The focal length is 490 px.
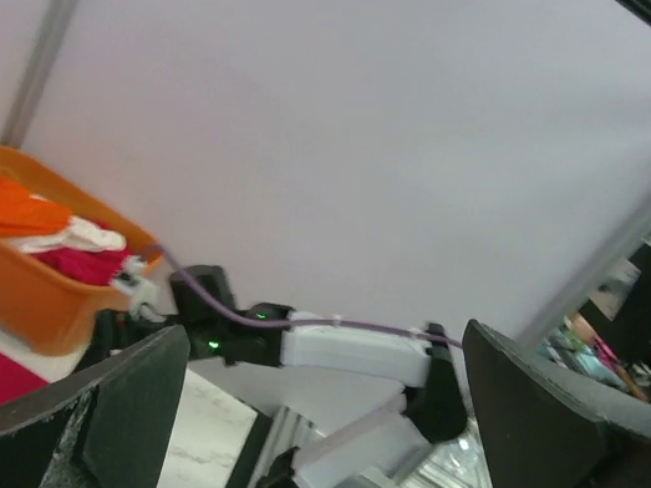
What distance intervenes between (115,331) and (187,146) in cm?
43.1

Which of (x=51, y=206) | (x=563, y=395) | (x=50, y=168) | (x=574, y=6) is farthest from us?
(x=50, y=168)

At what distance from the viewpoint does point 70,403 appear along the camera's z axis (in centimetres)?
8.2

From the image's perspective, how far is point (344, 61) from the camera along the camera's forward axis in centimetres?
82.2

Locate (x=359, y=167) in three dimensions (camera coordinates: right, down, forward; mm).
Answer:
(59, -134, 869)

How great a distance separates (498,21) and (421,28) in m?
0.119

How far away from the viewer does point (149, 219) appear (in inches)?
37.80

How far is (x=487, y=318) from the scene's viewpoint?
92.1cm

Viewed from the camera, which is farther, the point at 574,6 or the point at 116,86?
the point at 116,86

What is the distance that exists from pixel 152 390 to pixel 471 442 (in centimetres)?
129.4

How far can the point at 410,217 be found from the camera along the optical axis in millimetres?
881

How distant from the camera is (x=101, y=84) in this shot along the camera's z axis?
2.940 ft

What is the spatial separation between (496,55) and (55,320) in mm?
814

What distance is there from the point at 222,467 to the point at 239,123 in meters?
0.596

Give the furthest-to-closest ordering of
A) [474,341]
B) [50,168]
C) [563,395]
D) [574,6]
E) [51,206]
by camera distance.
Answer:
1. [50,168]
2. [51,206]
3. [574,6]
4. [474,341]
5. [563,395]

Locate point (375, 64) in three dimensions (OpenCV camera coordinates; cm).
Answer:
(8.2, -29.6, 81.6)

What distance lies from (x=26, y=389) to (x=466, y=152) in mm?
790

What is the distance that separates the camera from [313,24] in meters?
0.812

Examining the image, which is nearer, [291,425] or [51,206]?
[51,206]

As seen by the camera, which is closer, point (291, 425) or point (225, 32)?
point (225, 32)

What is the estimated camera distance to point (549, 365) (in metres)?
0.101

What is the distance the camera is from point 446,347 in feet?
2.000

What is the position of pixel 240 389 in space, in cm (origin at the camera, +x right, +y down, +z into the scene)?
(-18.3, 31.4, 104.2)
